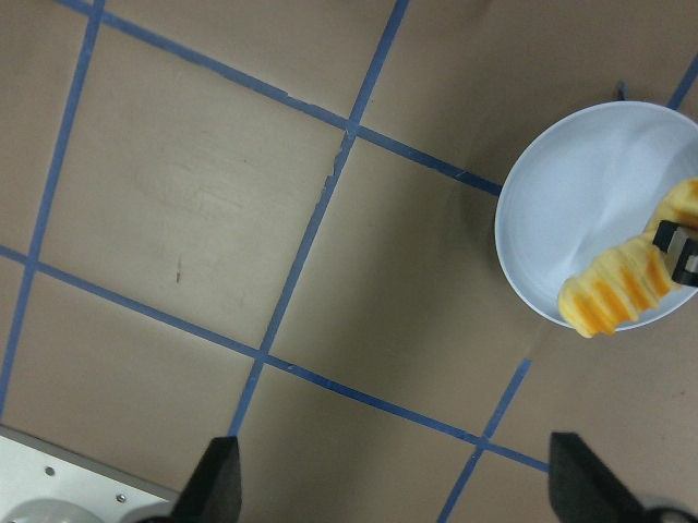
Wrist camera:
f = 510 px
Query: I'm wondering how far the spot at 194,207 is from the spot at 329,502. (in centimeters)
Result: 35.7 cm.
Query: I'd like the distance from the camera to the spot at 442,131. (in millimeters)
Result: 447 mm.
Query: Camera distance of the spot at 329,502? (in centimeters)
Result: 57.2 cm.
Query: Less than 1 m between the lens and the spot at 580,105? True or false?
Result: True.
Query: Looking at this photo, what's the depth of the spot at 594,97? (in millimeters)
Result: 431 mm.
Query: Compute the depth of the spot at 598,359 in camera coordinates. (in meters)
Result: 0.505 m.
